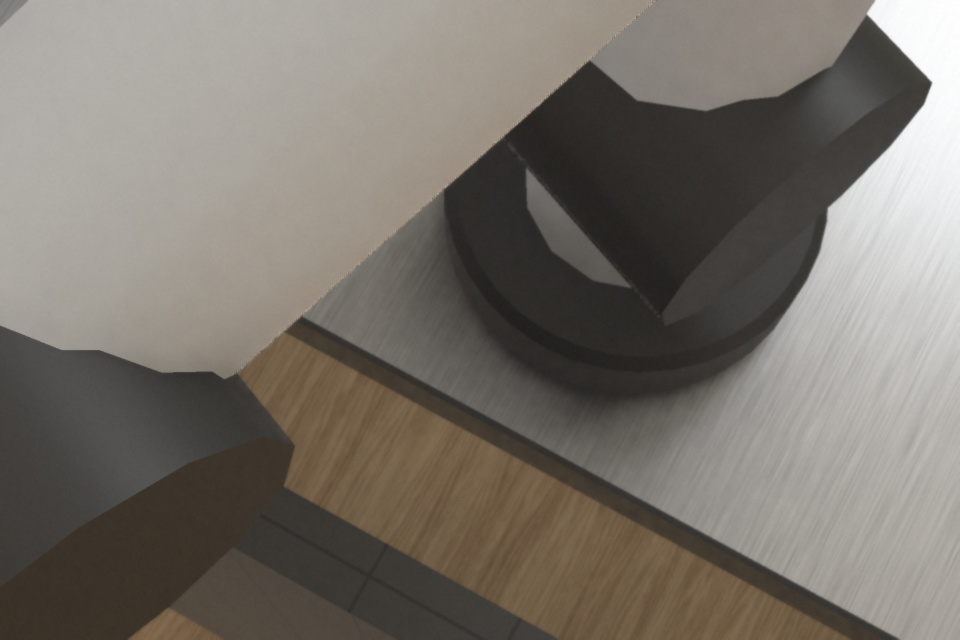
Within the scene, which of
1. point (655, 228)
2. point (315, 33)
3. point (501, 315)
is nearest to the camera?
point (315, 33)

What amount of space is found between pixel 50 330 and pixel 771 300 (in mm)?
306

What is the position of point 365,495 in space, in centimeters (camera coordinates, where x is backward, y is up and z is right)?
(-123.9, -12.8, -8.4)

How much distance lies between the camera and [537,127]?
0.44 metres

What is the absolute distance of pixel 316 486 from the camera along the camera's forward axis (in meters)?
1.24

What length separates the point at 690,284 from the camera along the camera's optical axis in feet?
1.44

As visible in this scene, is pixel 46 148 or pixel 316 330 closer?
pixel 46 148

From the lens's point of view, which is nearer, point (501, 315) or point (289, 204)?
point (289, 204)

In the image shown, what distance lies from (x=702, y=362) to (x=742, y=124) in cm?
13.5

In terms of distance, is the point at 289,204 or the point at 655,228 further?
the point at 655,228

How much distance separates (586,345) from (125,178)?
0.28 m

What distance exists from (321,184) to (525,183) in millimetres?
274

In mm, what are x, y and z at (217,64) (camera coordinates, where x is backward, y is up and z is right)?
(-264, 40, -41)

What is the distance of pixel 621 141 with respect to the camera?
1.396 ft

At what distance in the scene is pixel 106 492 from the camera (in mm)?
265

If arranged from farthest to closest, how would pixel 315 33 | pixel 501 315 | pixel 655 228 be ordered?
pixel 501 315 > pixel 655 228 > pixel 315 33

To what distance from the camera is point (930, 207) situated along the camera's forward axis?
0.58 meters

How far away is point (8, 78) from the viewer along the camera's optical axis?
0.909ft

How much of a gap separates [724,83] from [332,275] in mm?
147

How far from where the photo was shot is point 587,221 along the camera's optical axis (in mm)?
449

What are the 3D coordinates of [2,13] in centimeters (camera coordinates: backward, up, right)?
(-59.8, 10.8, -16.8)

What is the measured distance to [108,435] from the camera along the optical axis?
0.27 meters

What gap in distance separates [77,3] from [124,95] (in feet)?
0.07
